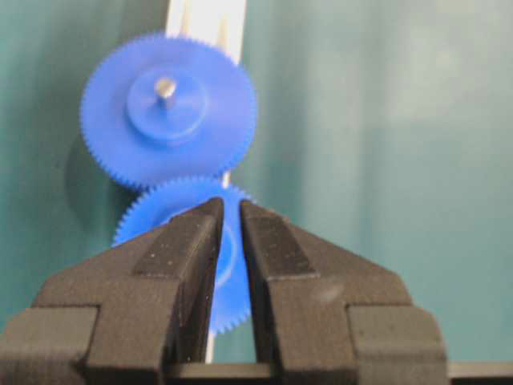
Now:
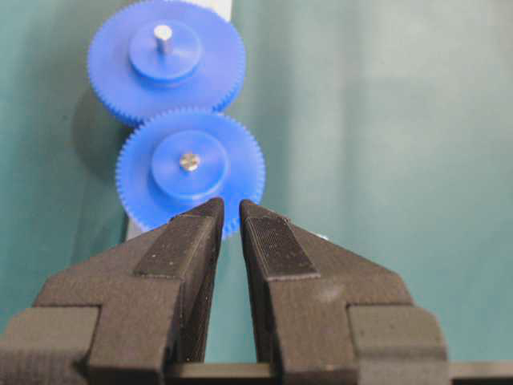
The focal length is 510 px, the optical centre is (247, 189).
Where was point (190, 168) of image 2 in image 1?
hidden
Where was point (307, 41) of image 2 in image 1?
[324, 77]
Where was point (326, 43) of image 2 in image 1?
[345, 80]
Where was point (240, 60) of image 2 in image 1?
[250, 114]
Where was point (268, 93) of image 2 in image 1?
[281, 138]
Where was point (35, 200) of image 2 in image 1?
[25, 262]
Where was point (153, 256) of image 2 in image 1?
on the gripper
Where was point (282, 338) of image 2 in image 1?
on the gripper
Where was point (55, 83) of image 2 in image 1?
[46, 126]
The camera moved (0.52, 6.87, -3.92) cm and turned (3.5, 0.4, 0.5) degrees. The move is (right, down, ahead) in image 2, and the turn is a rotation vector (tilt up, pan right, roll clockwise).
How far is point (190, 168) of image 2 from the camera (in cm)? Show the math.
Match in image 1: hidden, so can't triangulate
Estimated depth ≈ 33.0 cm
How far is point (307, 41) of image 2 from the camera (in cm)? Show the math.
Match in image 1: (324, 77)
Lens distortion: small
With the camera's turn undone = (324, 77) rotated by (-3.5, -0.4, -0.5) degrees = (319, 109)
Disparity in y = 109 − 41 = 68 px
Pixels from centre = 109 − 189 = -80 px
Depth = (focal length × move down − pixels from centre × move ahead) ÷ disparity = (510 × 6.87 − (-80) × (-3.92)) ÷ 68 = (3503.7 − 313.6) ÷ 68 = 3190.1 ÷ 68 = 46.9 cm
